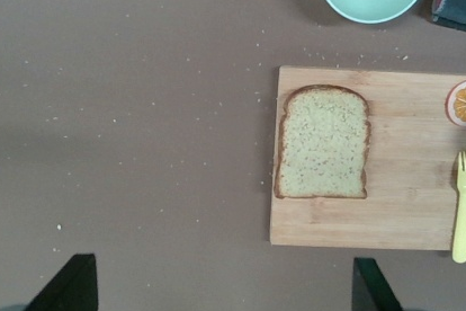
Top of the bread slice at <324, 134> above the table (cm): 2.9
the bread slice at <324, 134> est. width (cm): 10.9
